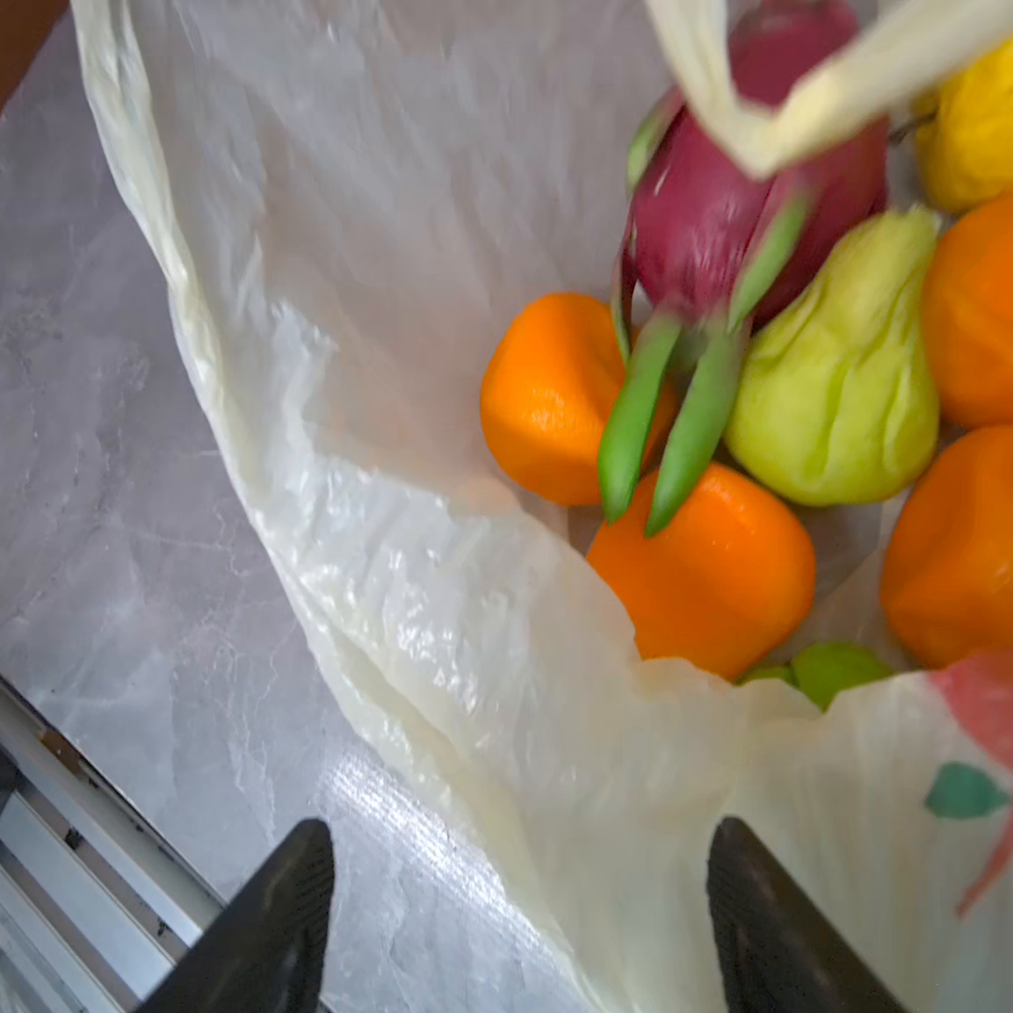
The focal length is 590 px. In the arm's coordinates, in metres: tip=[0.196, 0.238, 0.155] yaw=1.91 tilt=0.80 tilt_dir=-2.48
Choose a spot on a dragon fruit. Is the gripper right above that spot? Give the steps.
Dragon fruit: pixel (728, 239)
Going straight down, the gripper lands at: (628, 757)
Gap right in the picture ≈ 0.050 m
Gap up in the picture ≈ 0.153 m
Picture right, in the arm's axes = (cos(yaw), sin(yaw)) = (cos(1.91), sin(1.91)) = (-0.333, 0.943)
Picture up, in the arm's axes = (-sin(yaw), cos(yaw)) = (-0.943, -0.333)
Move = gap right × picture right + gap up × picture up = 0.050 × (-0.333, 0.943) + 0.153 × (-0.943, -0.333) = (-0.161, -0.004) m
Goal = tip + move = (0.196, 0.238) + (-0.161, -0.004) = (0.035, 0.234) m
Length of the move = √((-0.161)² + (-0.004)²) = 0.161 m
Lined up (within 0.02 m)? 0.161 ≥ 0.02, so no
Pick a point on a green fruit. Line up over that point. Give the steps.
Green fruit: pixel (834, 411)
Going straight down, the gripper lands at: (628, 757)
Gap right in the picture ≈ 0.075 m
Gap up in the picture ≈ 0.099 m
Picture right, in the arm's axes = (cos(yaw), sin(yaw)) = (cos(1.91), sin(1.91)) = (-0.333, 0.943)
Picture up, in the arm's axes = (-sin(yaw), cos(yaw)) = (-0.943, -0.333)
Move = gap right × picture right + gap up × picture up = 0.075 × (-0.333, 0.943) + 0.099 × (-0.943, -0.333) = (-0.118, 0.038) m
Goal = tip + move = (0.196, 0.238) + (-0.118, 0.038) = (0.078, 0.276) m
Length of the move = √((-0.118)² + 0.038²) = 0.124 m
Lined up before the move (within 0.02 m)? 0.124 ≥ 0.02, so no
